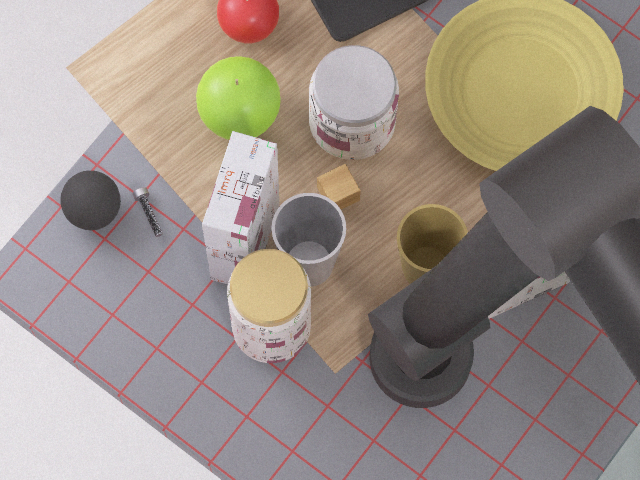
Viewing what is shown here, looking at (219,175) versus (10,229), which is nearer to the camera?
(219,175)

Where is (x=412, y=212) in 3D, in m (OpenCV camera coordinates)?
(0.084, -0.025, 1.780)

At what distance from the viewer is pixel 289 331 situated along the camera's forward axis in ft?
5.694

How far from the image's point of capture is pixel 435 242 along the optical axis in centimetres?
185.1

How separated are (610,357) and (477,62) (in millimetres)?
320

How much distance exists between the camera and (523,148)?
1.892 m

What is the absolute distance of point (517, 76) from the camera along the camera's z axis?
191.8 centimetres

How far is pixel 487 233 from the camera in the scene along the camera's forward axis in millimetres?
1278

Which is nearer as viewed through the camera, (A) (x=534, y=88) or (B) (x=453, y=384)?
(B) (x=453, y=384)

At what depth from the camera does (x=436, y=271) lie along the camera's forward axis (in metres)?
1.498

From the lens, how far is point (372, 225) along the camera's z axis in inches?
73.81

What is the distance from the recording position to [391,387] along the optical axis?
1793mm

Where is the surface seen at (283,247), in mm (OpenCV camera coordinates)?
(-34, 7, 1826)

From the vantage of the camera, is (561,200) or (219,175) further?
(219,175)

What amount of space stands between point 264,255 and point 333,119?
16.5 centimetres

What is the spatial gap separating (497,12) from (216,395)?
46.9cm

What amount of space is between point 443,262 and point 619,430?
42.8cm
